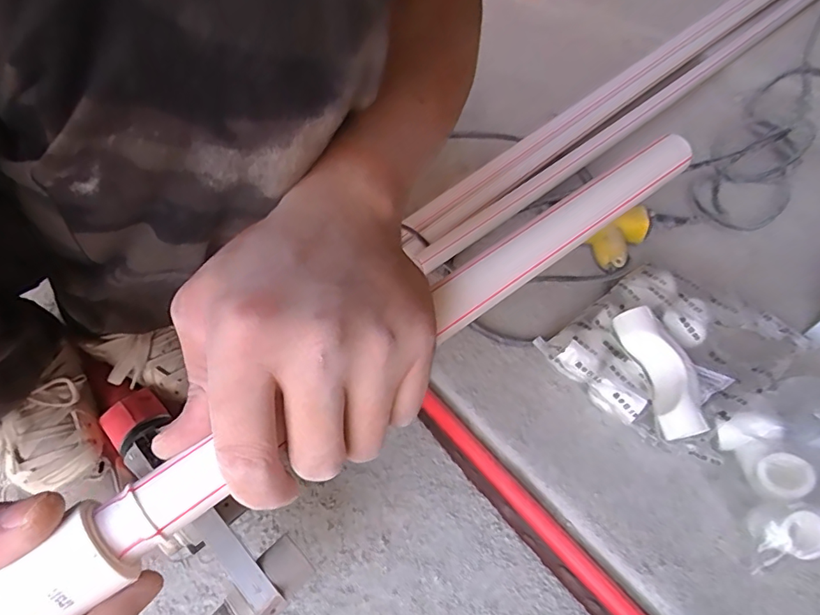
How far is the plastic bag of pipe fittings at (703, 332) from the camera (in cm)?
49.0
